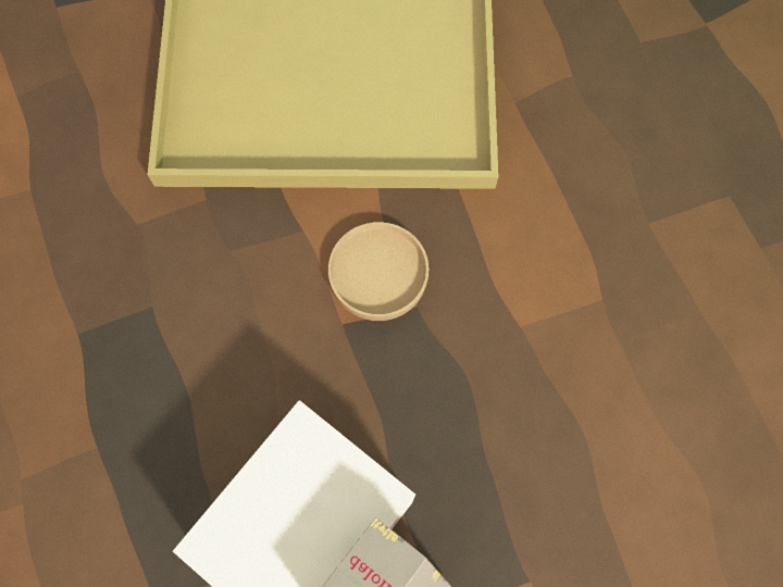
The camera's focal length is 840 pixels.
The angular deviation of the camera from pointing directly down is 18°.
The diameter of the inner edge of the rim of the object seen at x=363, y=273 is 5.3 cm.
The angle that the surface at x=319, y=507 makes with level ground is 0°.
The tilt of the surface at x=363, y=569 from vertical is 76°.
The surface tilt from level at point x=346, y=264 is 0°.
